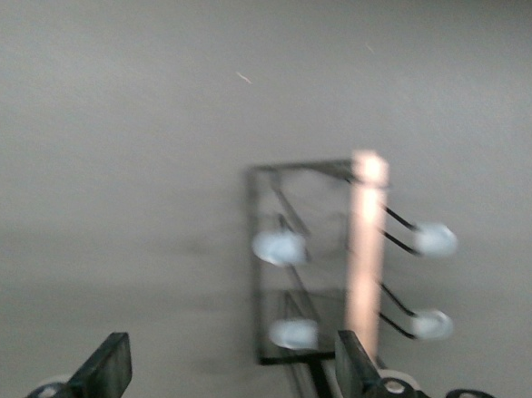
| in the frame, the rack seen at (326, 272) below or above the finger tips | above |
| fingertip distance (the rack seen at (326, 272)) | 25 centimetres |
